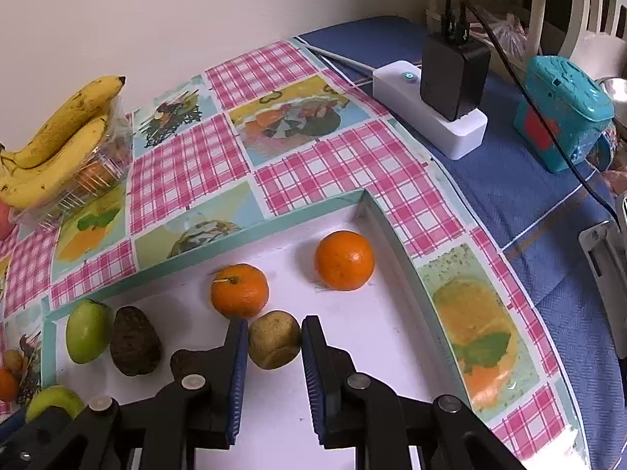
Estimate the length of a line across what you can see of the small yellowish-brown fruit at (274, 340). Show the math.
Physical span ~ 2.5 cm
Edges: (274, 310), (274, 369)
Span in pixels = 369 - 310 = 59 px
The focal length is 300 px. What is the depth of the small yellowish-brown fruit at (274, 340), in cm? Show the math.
Depth = focal length * physical span / span in pixels = 300 * 2.5 / 59 = 12.7 cm
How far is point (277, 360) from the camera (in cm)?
12.1
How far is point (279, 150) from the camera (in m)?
0.248
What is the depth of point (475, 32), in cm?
26.8
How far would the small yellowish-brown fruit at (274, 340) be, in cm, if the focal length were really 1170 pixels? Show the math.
Depth = focal length * physical span / span in pixels = 1170 * 2.5 / 59 = 49.6 cm
